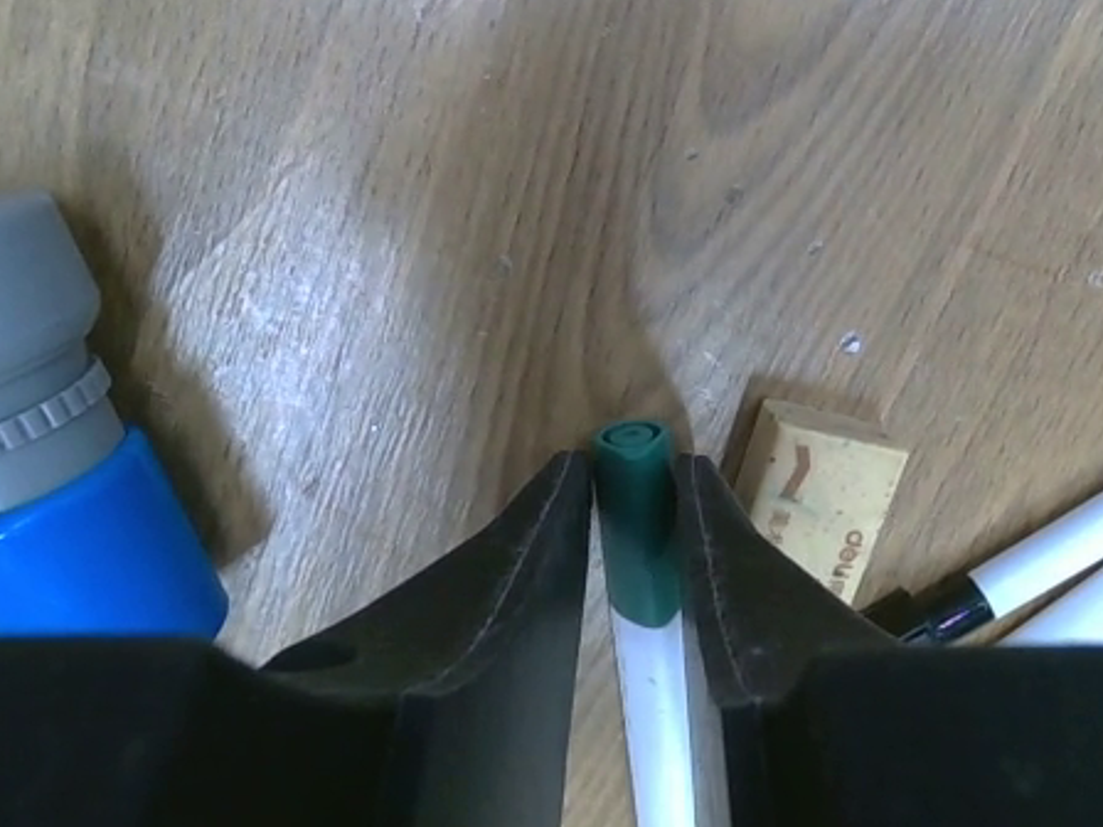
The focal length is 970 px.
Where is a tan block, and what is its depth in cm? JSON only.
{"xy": [826, 495], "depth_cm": 14.8}
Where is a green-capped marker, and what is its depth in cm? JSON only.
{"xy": [661, 712], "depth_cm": 15.8}
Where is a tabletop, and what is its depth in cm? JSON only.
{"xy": [860, 47], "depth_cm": 13.9}
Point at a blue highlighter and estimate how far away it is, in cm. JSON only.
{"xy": [25, 466], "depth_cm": 11.2}
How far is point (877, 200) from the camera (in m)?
0.15
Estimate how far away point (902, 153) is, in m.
0.14
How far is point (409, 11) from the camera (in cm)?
12.8
